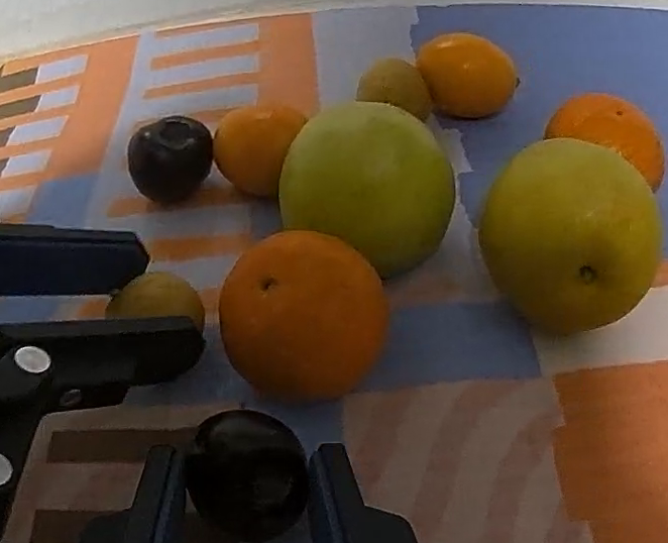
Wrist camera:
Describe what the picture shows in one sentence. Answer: Dark gripper jaws are among assorted round fruits in orange, green, yellowish and dark colours, spread over a patterned blue, orange and white surface.
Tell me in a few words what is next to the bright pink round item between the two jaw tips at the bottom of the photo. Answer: That round item is black, not pink; dark jaws flank it.
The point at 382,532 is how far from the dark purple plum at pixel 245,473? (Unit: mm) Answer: Approx. 36 mm
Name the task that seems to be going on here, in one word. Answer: Grasping
